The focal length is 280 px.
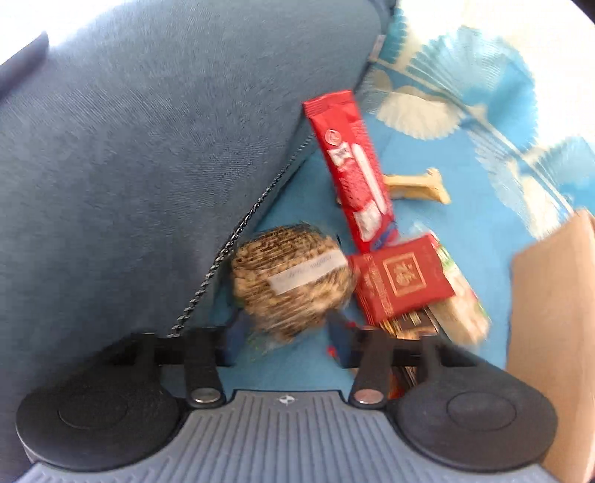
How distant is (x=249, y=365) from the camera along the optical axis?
6.43 inches

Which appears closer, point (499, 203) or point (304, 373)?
point (304, 373)

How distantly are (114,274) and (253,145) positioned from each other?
91mm

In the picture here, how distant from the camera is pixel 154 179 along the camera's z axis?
8.2 cm

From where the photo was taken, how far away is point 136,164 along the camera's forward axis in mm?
74

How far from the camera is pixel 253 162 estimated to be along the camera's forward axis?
146 millimetres

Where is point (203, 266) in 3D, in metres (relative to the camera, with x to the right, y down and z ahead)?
(-0.049, 0.013, 0.140)

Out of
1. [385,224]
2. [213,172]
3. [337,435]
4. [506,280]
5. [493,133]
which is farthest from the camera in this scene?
[493,133]

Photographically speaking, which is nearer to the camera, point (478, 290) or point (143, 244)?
point (143, 244)

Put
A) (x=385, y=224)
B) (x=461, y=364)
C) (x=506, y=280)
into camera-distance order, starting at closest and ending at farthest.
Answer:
(x=461, y=364), (x=385, y=224), (x=506, y=280)

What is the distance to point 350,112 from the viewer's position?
191mm

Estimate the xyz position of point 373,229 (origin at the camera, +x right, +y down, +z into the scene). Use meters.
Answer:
(0.057, -0.009, 0.204)

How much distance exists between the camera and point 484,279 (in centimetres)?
23.6

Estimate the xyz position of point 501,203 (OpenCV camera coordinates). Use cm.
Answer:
(28.2, -5.4, 30.3)

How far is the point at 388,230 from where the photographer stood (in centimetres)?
21.8

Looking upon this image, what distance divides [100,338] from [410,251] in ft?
0.622

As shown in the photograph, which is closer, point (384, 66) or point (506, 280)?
point (506, 280)

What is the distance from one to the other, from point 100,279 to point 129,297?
0.062ft

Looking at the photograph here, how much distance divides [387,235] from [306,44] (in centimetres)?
15.7

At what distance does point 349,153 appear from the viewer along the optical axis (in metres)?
0.188

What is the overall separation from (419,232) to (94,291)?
0.254 m

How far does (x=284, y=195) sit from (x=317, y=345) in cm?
13.1

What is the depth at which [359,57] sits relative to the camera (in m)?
0.278
